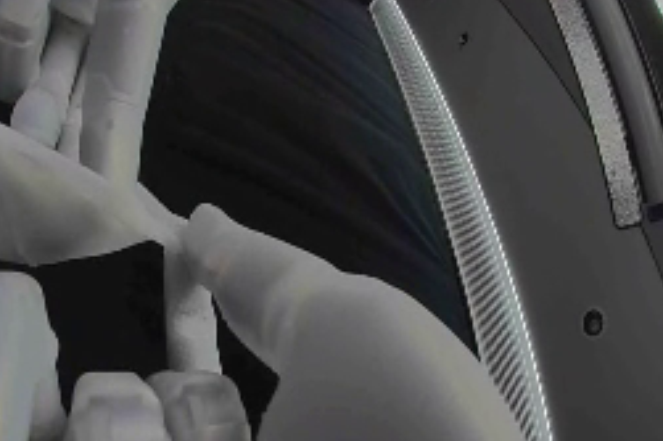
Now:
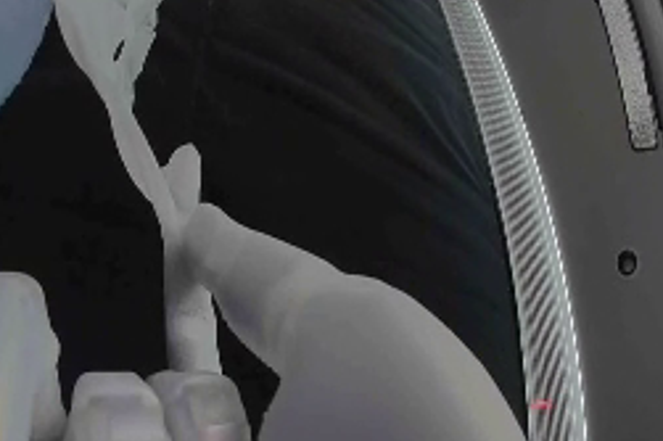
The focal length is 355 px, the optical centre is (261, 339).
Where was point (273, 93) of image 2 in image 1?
[229, 176]
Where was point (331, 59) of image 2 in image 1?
[290, 139]
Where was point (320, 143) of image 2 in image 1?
[278, 228]
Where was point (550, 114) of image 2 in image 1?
[509, 183]
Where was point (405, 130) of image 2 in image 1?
[366, 210]
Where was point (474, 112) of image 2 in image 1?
[433, 186]
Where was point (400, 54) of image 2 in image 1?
[359, 131]
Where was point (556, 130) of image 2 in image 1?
[515, 198]
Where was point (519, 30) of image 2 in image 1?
[476, 102]
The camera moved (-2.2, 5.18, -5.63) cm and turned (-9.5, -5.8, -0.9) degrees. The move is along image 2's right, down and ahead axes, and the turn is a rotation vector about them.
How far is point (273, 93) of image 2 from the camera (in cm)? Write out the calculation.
Same point in image 1: (229, 176)
Lens distortion: too large to triangulate
Estimated depth ≈ 90.3 cm
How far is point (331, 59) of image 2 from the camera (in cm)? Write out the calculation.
Same point in image 1: (290, 139)
Lens distortion: too large to triangulate
Estimated depth ≈ 106.0 cm
